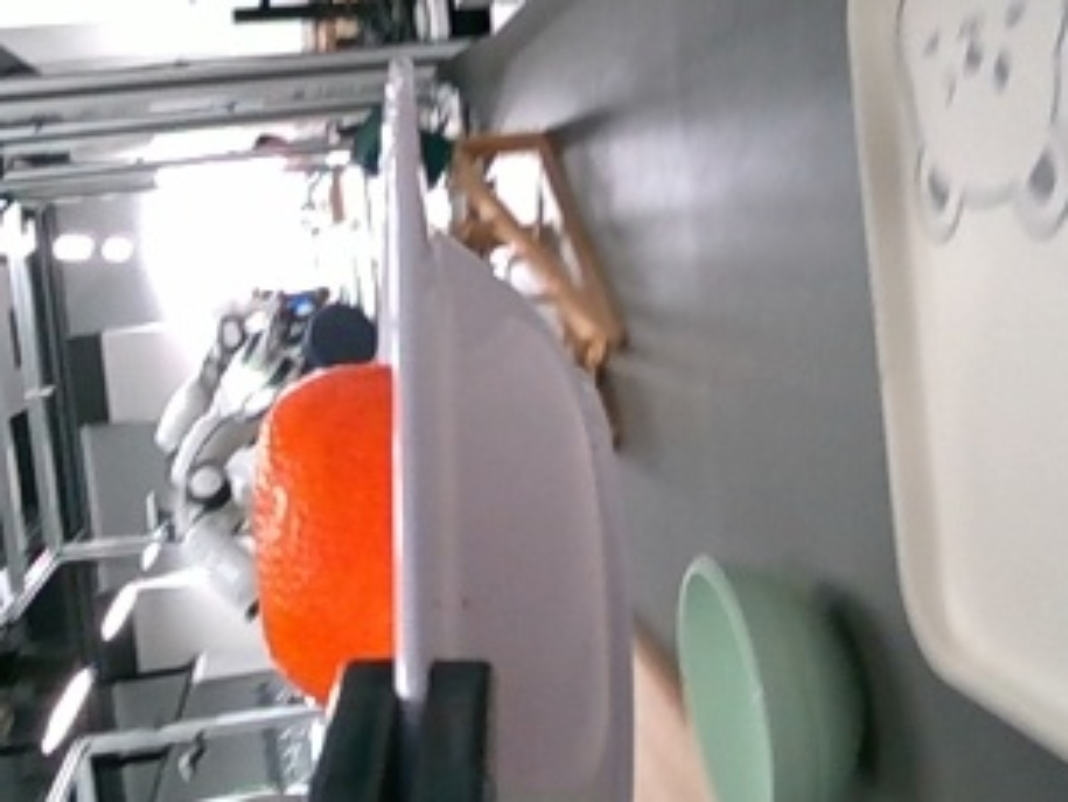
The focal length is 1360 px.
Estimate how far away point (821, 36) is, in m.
0.568
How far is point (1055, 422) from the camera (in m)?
0.407
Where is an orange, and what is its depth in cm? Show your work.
Location: (323, 443)
Edge pixels: (322, 369), (322, 698)
Size in pixels = 698 - 369 = 329 px
Actual size ~ 5.8 cm
Distance = focal length * actual size / size in pixels = 1360 * 5.8 / 329 = 24.0 cm
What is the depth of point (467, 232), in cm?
119.6
